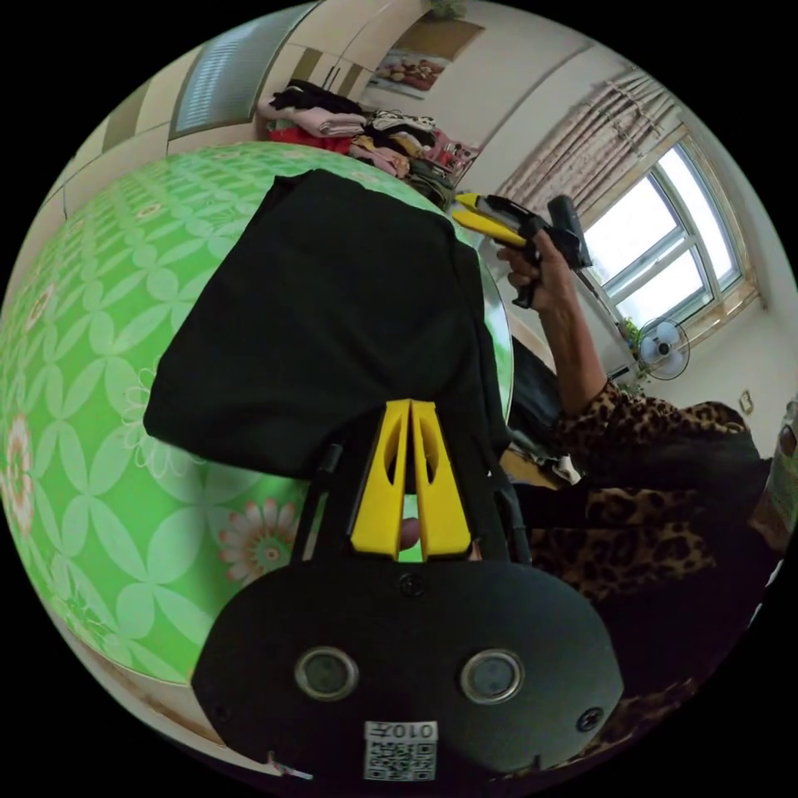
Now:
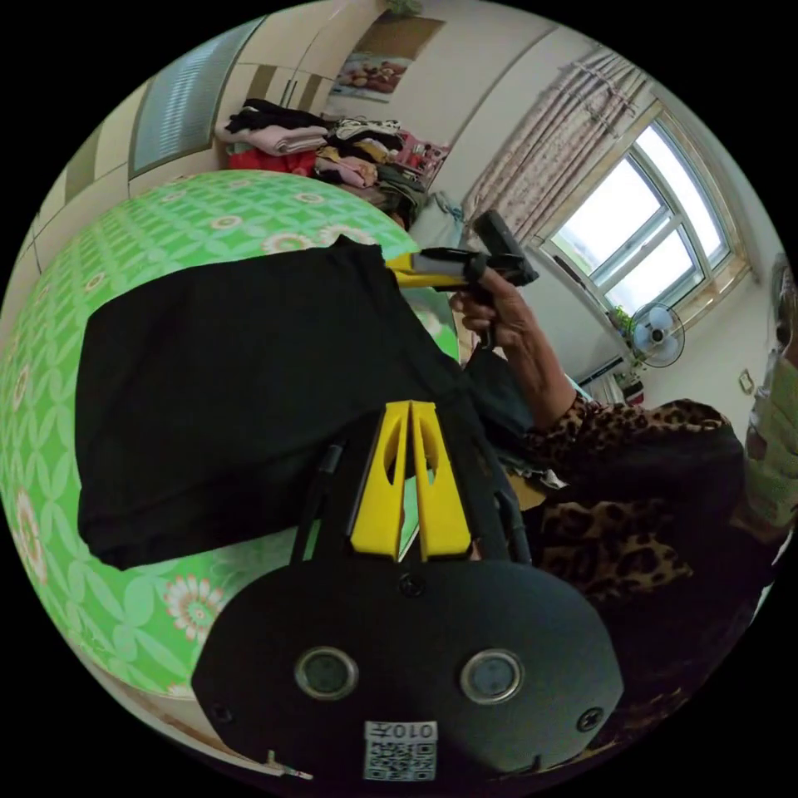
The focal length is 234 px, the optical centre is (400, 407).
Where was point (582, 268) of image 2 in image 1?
[595, 278]
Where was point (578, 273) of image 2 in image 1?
[591, 283]
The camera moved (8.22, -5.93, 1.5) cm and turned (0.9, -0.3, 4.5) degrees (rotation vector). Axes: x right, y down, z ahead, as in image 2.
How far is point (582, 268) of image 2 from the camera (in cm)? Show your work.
In image 1: (595, 278)
Lens distortion: too large to triangulate
Estimated depth ≈ 152.6 cm
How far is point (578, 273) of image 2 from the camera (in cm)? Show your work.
In image 1: (591, 283)
Lens distortion: too large to triangulate
Estimated depth ≈ 147.5 cm
